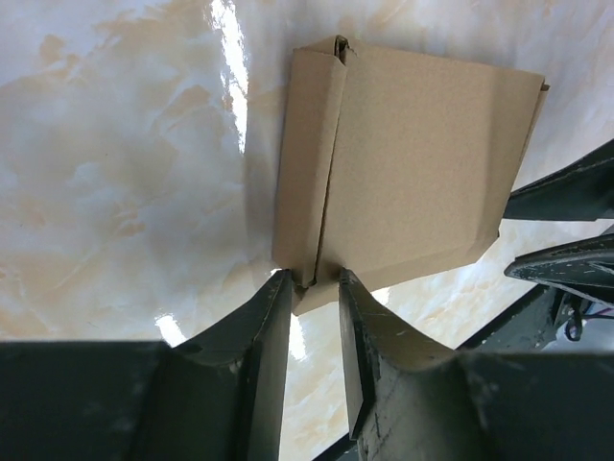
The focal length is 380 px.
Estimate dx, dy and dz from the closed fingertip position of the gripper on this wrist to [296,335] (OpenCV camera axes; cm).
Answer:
(-0.9, 3.5, 4.5)

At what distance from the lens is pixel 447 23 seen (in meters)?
0.162

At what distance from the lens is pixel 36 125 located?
0.097 metres

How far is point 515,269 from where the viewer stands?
0.633 feet

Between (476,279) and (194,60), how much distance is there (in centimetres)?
25.5

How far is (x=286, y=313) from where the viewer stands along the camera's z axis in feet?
0.416

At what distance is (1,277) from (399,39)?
0.530 ft

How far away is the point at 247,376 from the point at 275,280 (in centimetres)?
6.7

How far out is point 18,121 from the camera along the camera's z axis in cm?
9.5

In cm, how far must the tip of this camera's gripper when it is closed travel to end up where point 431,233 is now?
6.4

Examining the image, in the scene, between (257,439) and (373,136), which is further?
(373,136)

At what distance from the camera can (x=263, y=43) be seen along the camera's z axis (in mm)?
122

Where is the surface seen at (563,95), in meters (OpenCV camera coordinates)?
(0.167, -0.090, 0.246)

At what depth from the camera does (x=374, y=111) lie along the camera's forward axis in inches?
4.99

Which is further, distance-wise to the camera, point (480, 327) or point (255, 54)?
point (480, 327)

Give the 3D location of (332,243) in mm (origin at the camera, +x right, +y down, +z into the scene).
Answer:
(8, 5, 142)

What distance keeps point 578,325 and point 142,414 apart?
0.520 metres

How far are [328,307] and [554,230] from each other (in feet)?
0.848

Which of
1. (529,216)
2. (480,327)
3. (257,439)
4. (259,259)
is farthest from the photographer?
(480,327)

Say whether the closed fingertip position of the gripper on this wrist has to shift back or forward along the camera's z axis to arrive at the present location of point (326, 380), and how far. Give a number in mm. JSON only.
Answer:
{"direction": "forward", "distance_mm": 79}

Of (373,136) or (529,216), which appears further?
(529,216)

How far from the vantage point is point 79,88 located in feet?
0.325

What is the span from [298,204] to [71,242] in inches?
2.90

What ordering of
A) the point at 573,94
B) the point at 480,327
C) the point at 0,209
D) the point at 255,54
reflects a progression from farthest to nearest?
the point at 480,327, the point at 573,94, the point at 255,54, the point at 0,209

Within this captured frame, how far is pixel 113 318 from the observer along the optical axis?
132mm

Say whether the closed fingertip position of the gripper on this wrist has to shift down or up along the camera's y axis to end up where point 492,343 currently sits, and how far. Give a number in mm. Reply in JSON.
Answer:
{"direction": "down", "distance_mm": 90}

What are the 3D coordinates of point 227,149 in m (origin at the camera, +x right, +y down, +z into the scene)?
(-0.029, -0.028, 0.130)
